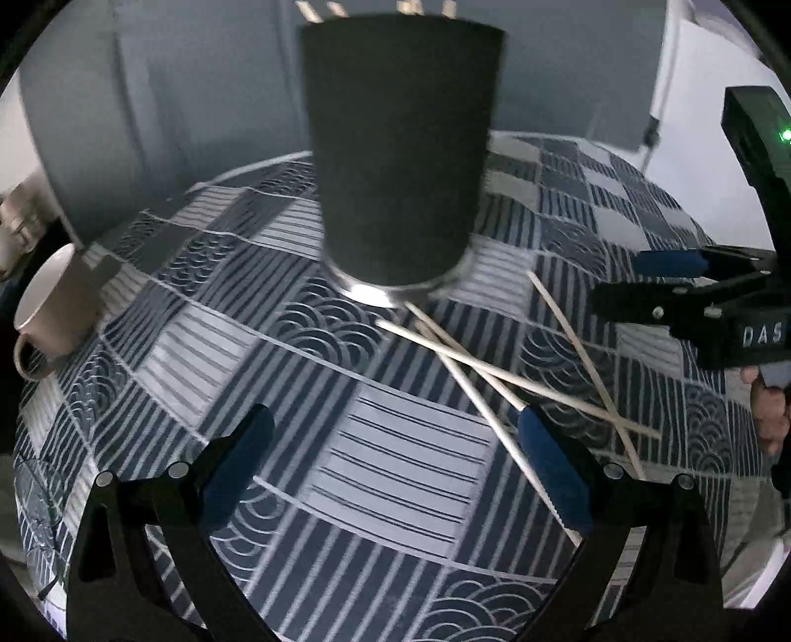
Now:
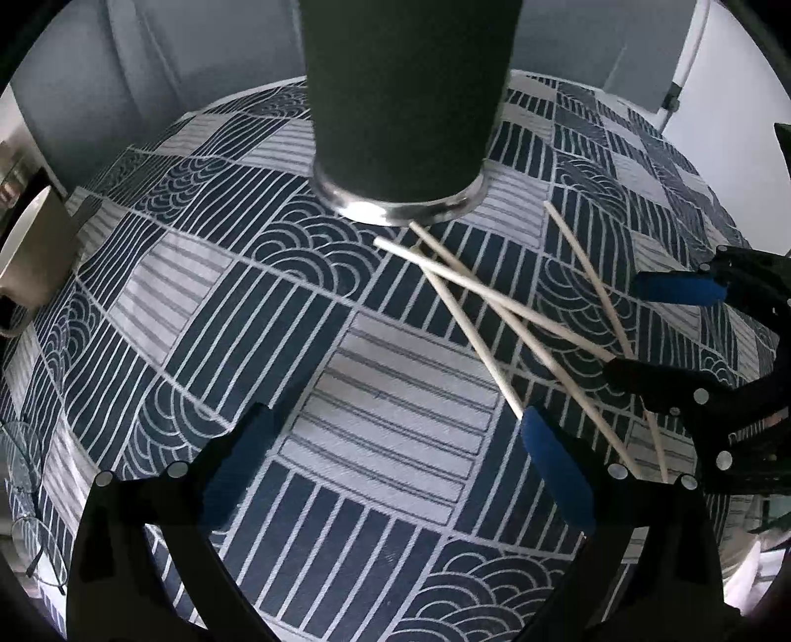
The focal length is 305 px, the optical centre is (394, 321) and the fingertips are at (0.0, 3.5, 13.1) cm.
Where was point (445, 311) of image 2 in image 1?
[440, 380]
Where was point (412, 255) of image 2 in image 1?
[409, 333]
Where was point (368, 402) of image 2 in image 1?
[378, 459]
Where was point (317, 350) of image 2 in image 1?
[332, 417]
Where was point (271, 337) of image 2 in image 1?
[293, 405]
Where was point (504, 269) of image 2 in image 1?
[489, 340]
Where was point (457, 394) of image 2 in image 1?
[452, 450]
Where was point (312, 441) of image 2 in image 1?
[331, 491]
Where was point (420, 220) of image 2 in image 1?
[415, 300]
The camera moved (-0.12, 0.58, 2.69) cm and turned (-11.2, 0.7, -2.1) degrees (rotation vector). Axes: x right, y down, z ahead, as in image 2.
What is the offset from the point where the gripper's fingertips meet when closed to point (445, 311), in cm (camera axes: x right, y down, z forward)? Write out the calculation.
In image 1: (440, 380)
Lens distortion: small
With the camera's turn undone = (440, 380) rotated by (11.2, -0.7, 2.1) degrees = (434, 321)
Disparity in x = 434 − 445 = -11 px
Pixels from centre = 434 − 394 = 40 px
Depth = (focal length × move right − pixels from centre × move ahead) / disparity = (305 × (-0.12) − 40 × 2.69) / (-11) = (-36.6 − 107.6) / (-11) = -144.2 / (-11) = 13.1 cm
Right of the camera = (x − centre x) × depth / focal length = (445 − 394) × 13.1 / 305 = 2.2 cm
Down from the camera = (y − centre y) × depth / focal length = (311 − 321) × 13.1 / 305 = -0.4 cm
From the fingertips = (right, down, depth) − fingertips = (2.2, -0.4, 13.1) − (0.0, 3.5, 13.1) = (2.2, -3.9, 0.0) cm
Would the fingertips close on that exact spot? no
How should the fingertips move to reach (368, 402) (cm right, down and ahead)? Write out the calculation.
In image 1: (378, 459)
Lens distortion: too large to triangulate
Estimated depth ≈ 12.0 cm
Right of the camera = (x − centre x) × depth / focal length = (368 − 394) × 12.0 / 305 = -1.0 cm
Down from the camera = (y − centre y) × depth / focal length = (402 − 321) × 12.0 / 305 = 3.2 cm
From the fingertips = (right, down, depth) − fingertips = (-1.0, 3.2, 12.0) − (0.0, 3.5, 13.1) = (-1.0, -0.3, -1.1) cm
Would the fingertips close on that exact spot? yes
